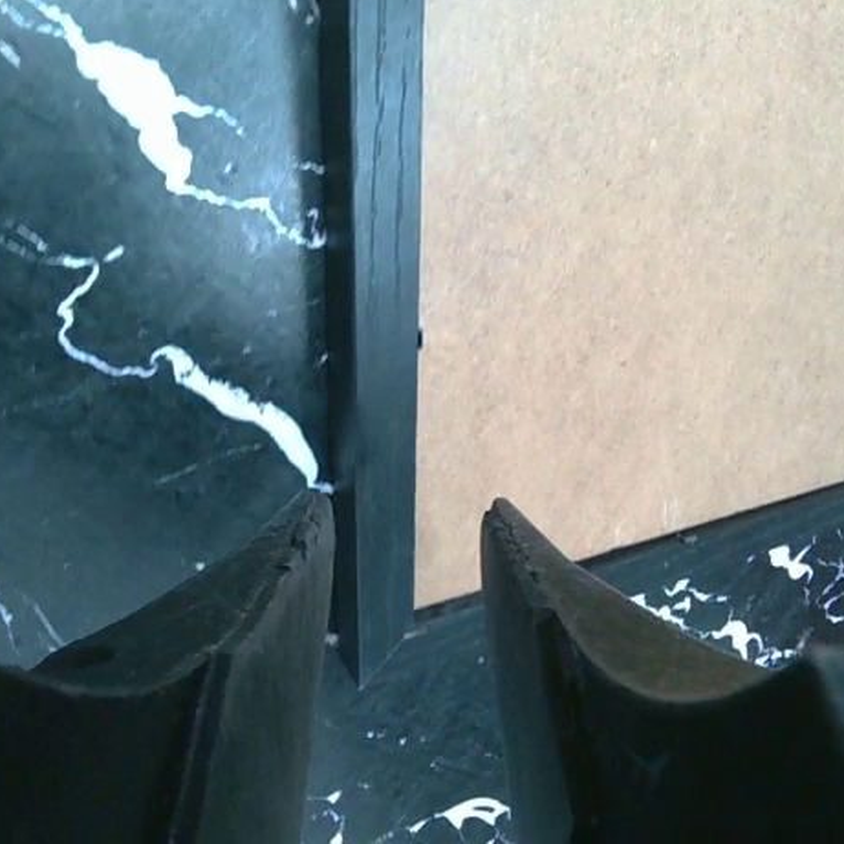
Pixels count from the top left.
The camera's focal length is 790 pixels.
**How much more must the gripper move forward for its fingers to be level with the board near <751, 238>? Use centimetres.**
It's 8.5 centimetres.

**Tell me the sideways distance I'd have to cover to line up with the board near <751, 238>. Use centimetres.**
Maybe 9.0 centimetres to the right.

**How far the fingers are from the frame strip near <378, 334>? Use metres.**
The fingertips are 0.039 metres from the frame strip near <378, 334>.

